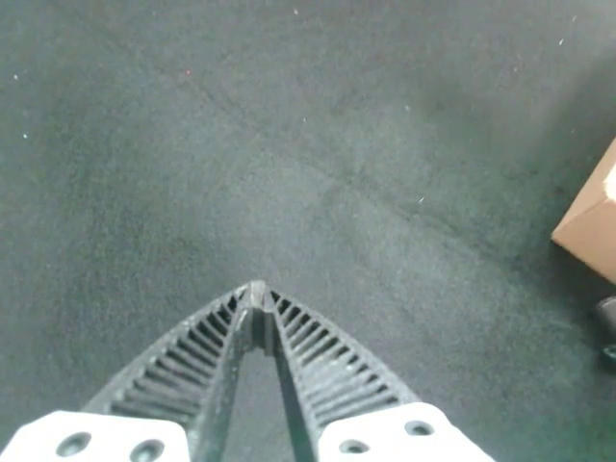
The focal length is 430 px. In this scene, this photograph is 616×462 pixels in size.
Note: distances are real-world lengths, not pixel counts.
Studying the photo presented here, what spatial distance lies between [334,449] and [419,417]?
0.017m

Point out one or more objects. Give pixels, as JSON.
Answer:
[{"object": "cardboard box", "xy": [589, 226]}]

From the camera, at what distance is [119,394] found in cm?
8.4

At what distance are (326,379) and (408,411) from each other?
0.018 m

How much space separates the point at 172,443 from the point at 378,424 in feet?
0.116

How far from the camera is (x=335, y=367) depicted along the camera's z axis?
95 mm

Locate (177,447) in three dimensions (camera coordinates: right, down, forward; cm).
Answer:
(-2.1, 3.5, 7.1)

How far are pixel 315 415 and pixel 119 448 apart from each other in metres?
0.034

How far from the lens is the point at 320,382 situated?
9.1cm

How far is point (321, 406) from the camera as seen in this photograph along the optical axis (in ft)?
0.281

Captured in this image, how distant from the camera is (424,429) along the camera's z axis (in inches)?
3.12

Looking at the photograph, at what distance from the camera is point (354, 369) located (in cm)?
9.4

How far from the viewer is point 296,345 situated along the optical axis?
0.342 feet

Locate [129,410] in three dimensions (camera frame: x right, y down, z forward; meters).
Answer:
(-0.034, 0.034, 0.082)

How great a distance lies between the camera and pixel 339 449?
0.074 metres
